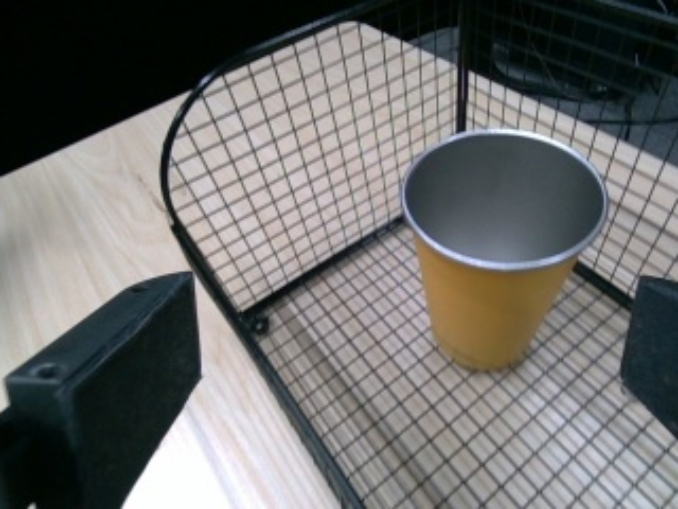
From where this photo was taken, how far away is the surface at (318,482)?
Seen from the camera, the surface at (318,482) lies at a depth of 24.2 centimetres.
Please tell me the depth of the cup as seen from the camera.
The range from the camera to the cup is 17.8 centimetres.
